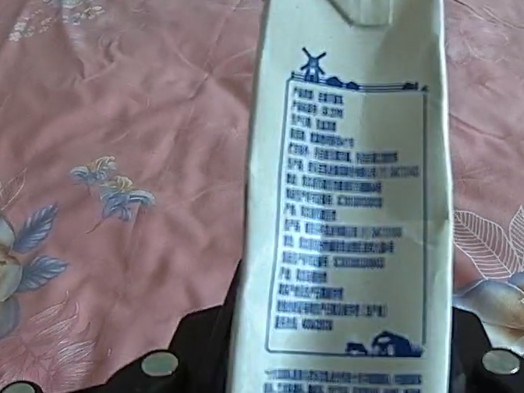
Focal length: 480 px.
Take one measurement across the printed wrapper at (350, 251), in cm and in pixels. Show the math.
True size ≈ 3.5 cm
Endpoints: (245, 243), (451, 259)
Size in pixels = sqrt((451 - 245)^2 + (259 - 243)^2) = 207 px
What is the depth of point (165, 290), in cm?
44.1
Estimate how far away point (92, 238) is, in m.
0.475
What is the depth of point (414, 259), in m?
0.078
